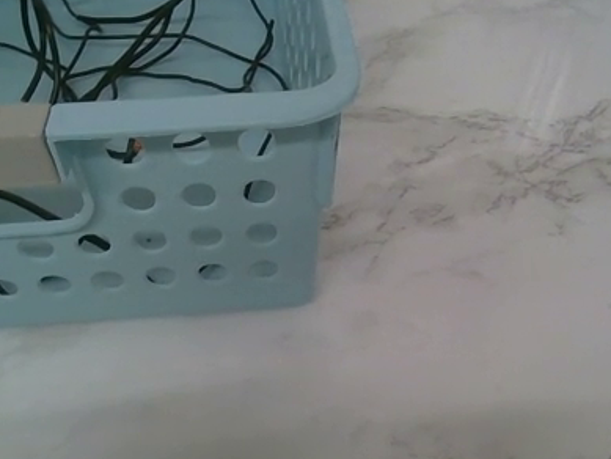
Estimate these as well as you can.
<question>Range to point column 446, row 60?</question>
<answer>30.4cm</answer>
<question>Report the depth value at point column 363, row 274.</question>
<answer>20.7cm</answer>
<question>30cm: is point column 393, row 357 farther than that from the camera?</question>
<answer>no</answer>
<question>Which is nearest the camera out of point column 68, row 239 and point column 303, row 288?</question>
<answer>point column 68, row 239</answer>
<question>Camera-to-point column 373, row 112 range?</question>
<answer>27.3cm</answer>
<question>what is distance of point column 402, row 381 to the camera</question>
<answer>17.8cm</answer>
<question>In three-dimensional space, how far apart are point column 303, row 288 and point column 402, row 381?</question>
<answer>4.0cm</answer>
